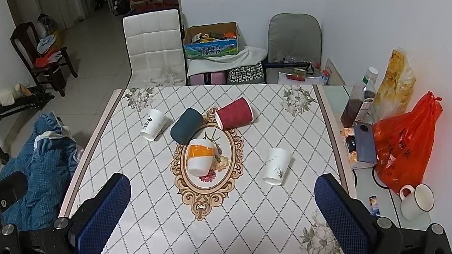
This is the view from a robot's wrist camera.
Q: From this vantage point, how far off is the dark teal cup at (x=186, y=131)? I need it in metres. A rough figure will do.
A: around 0.68 metres
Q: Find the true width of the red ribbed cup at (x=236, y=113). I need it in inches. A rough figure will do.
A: around 3 inches
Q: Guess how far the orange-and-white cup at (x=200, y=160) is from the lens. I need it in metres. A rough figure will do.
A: around 0.58 metres
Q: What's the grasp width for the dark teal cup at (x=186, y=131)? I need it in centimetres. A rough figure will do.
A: around 7 centimetres
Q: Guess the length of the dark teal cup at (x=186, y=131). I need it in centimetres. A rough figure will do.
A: around 12 centimetres
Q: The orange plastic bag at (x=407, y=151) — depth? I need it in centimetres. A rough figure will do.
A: around 46 centimetres
